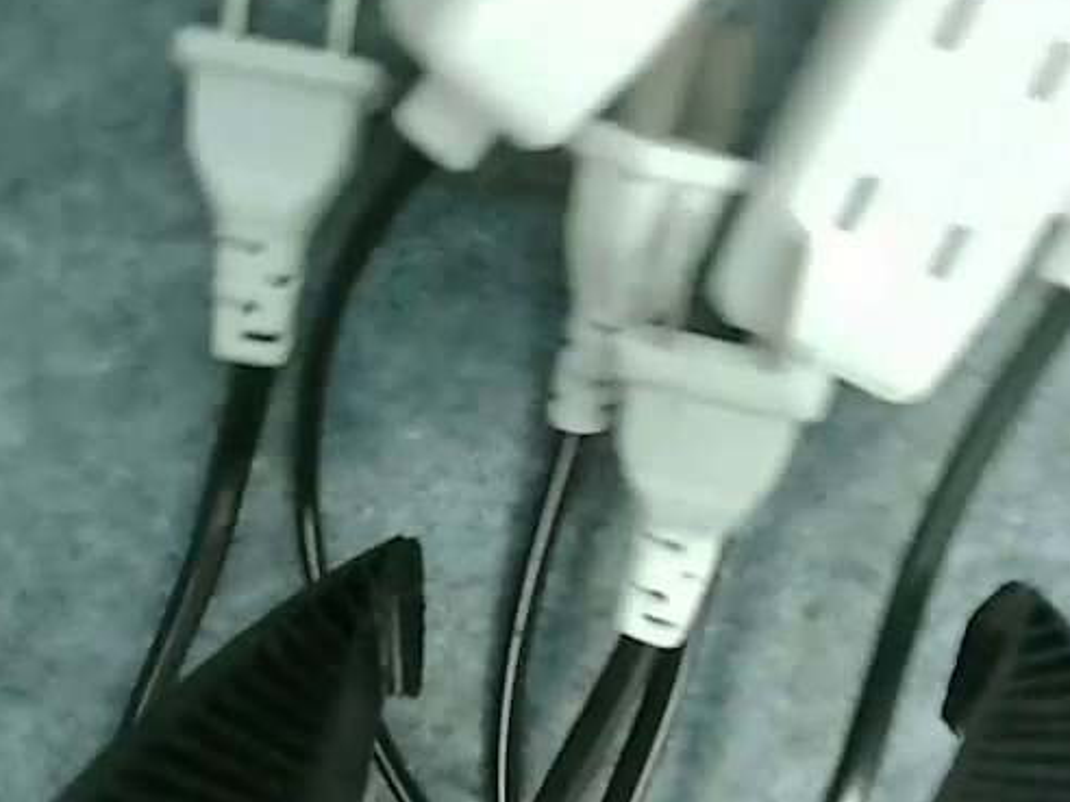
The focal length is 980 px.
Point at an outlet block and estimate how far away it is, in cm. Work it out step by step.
Pixel: (925, 151)
Opposite edges: (793, 91), (1043, 231)
Size in pixels = √((1043 − 793)² + (231 − 91)²) = 287 px
Physical size ≈ 3.1 cm
Distance from the camera = focal length × physical size / size in pixels = 980 × 3.1 / 287 = 10.6 cm
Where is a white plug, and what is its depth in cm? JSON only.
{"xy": [679, 435], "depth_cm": 11.4}
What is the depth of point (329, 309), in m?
0.125
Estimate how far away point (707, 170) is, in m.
0.110
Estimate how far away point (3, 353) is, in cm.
13.0
